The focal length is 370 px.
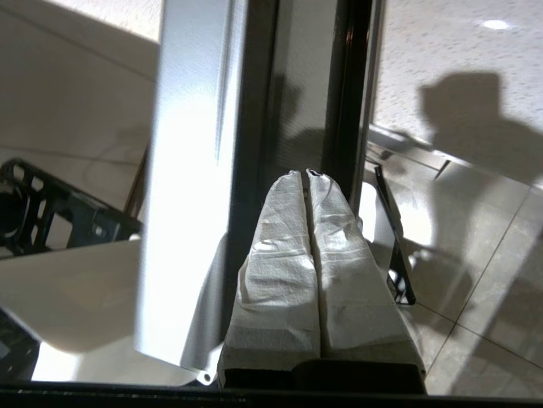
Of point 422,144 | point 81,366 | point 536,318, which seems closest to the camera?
point 81,366

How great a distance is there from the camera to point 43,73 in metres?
0.912

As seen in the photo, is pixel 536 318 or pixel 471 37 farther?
pixel 536 318

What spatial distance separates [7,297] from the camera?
0.919 ft

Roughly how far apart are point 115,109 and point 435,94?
3.402 feet

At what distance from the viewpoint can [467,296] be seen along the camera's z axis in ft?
3.423

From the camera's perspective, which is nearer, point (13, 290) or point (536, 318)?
point (13, 290)

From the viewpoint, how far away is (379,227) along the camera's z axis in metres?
0.949

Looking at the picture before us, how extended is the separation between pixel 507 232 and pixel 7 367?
110.4 centimetres

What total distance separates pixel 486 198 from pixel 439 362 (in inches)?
20.25

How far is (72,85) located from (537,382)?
150.9cm

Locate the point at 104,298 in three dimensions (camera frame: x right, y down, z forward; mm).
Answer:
(-155, 87, 334)

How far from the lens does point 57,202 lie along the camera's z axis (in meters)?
0.556

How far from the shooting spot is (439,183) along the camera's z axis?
1.044m

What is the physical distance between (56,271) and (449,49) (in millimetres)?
425

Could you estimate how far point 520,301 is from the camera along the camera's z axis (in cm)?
98.6

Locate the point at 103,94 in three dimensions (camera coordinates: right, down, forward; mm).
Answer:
(-503, -327, 1080)

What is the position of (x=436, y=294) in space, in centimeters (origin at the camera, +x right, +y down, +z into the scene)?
(48.8, 26.7, 107.9)

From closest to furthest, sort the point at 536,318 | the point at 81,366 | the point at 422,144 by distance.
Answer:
the point at 81,366, the point at 422,144, the point at 536,318

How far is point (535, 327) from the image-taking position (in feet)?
3.203

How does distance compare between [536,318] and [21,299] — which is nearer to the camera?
[21,299]

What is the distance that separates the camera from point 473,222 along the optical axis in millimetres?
1018

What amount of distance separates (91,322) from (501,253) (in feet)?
3.436
